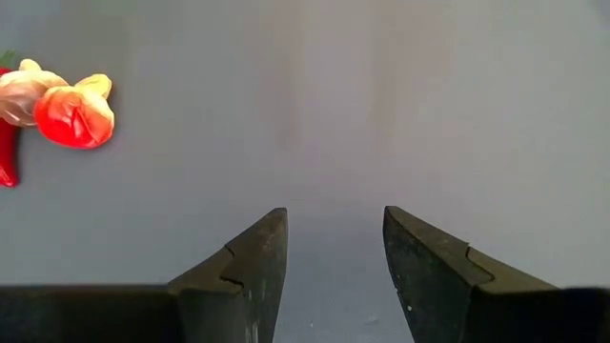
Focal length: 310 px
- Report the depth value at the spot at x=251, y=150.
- 5.3 in
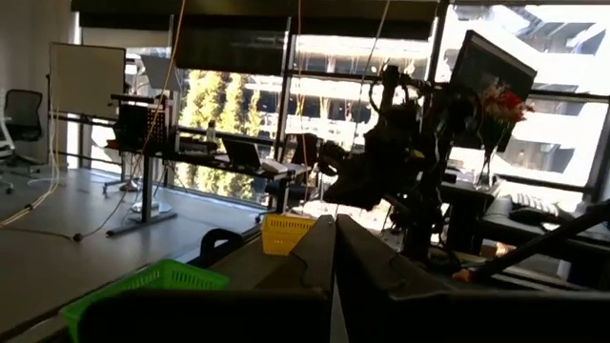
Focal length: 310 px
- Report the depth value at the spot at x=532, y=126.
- 115.8 in
